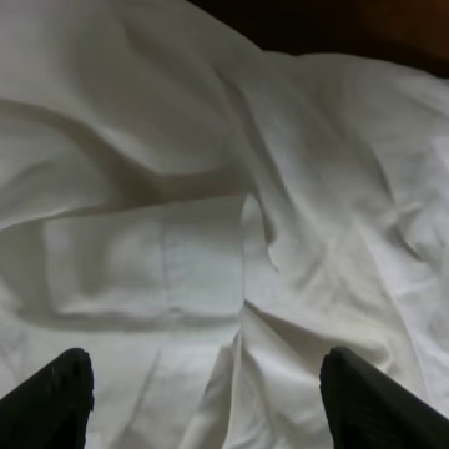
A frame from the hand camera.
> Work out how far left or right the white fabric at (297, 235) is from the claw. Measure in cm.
right 3 cm
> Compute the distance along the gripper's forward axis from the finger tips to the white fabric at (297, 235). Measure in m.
0.04 m
